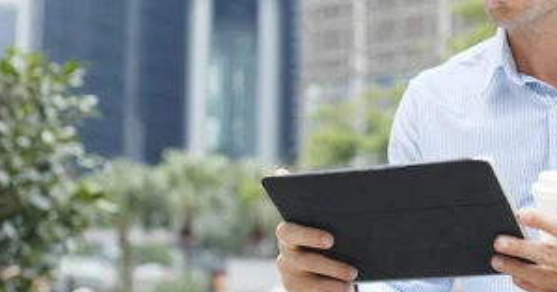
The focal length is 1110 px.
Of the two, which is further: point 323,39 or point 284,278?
point 323,39

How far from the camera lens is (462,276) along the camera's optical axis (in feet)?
3.97

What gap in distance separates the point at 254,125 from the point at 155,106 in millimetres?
7126

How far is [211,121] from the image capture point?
244 feet

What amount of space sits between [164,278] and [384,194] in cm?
2347

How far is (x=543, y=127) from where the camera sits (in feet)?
4.63

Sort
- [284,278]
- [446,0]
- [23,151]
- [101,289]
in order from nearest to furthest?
[284,278], [23,151], [101,289], [446,0]

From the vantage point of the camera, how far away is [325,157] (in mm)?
22683

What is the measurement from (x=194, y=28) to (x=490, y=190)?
71942 millimetres

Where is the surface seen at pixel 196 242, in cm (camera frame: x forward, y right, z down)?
(2865, -208, 247)

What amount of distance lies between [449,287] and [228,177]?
2579cm

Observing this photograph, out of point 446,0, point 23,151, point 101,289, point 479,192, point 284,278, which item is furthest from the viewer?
point 446,0

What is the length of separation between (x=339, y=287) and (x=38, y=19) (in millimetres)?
65112

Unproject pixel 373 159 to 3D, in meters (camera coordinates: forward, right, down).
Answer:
(21.65, 1.86, 0.26)

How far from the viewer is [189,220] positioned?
2686 cm

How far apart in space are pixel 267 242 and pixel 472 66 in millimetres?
27809

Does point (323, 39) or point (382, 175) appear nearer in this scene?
point (382, 175)

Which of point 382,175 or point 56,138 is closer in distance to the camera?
point 382,175

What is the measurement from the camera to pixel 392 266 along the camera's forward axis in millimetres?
1242

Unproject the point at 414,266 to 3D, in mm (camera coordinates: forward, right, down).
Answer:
(1224, 150, 134)

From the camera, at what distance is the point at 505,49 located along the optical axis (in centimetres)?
147

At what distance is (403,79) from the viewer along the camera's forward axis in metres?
30.3

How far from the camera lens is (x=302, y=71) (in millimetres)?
36913
